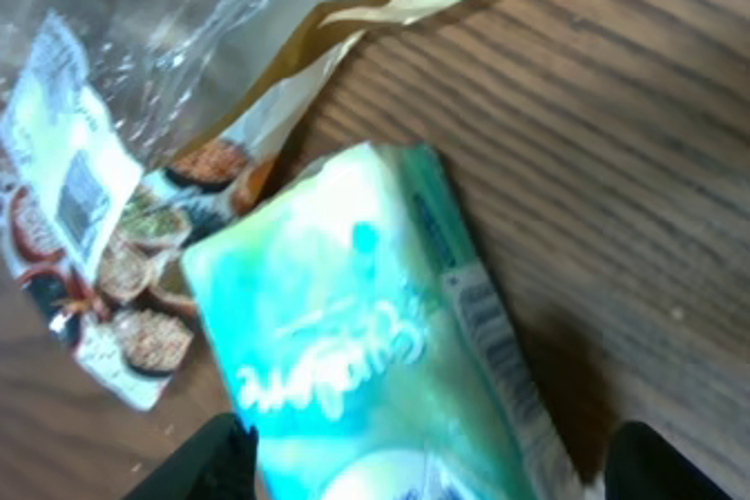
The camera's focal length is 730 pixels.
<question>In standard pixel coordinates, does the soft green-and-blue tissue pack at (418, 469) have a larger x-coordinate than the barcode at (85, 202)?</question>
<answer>yes</answer>
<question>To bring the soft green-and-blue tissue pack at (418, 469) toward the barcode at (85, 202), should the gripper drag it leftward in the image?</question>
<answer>yes</answer>
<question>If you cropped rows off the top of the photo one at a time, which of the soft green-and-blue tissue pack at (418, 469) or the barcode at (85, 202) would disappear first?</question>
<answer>the barcode</answer>
